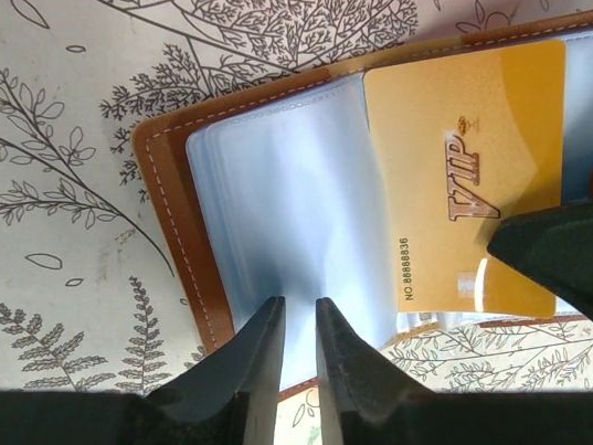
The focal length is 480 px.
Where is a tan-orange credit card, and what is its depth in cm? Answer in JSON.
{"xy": [464, 108], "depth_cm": 13.8}
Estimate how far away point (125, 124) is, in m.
0.120
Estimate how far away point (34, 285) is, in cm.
12.4
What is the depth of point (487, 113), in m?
0.137
